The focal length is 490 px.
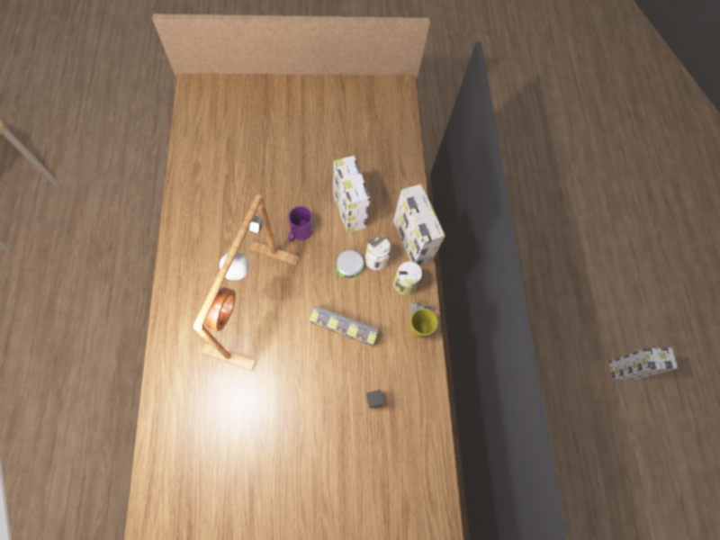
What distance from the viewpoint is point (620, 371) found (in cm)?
216.4

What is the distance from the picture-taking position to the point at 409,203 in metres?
1.434

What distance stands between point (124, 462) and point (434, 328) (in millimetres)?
1426

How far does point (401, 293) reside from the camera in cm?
153.9

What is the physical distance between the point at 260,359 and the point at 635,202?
2145 mm

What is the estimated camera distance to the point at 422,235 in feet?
4.592

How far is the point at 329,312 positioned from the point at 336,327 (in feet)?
0.157

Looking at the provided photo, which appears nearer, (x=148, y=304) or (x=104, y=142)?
(x=148, y=304)

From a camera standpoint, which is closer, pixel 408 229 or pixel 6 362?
pixel 408 229

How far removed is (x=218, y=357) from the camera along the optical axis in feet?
4.710

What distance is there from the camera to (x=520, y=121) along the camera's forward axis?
107.12 inches

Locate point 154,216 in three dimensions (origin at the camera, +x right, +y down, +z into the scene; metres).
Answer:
(-0.994, -0.259, 2.391)

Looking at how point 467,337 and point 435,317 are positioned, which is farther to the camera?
point 467,337

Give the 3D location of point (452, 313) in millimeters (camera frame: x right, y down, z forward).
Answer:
(404, 191, 2167)

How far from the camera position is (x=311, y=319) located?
146.5 cm

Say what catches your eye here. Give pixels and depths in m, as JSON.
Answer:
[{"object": "box", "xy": [418, 225], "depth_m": 1.410}, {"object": "jar", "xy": [408, 278], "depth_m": 1.456}, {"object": "cup", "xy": [423, 323], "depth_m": 1.516}, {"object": "block", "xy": [374, 399], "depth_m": 1.390}]

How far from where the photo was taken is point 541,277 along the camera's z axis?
2389 mm

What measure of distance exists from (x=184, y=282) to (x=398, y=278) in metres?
0.658
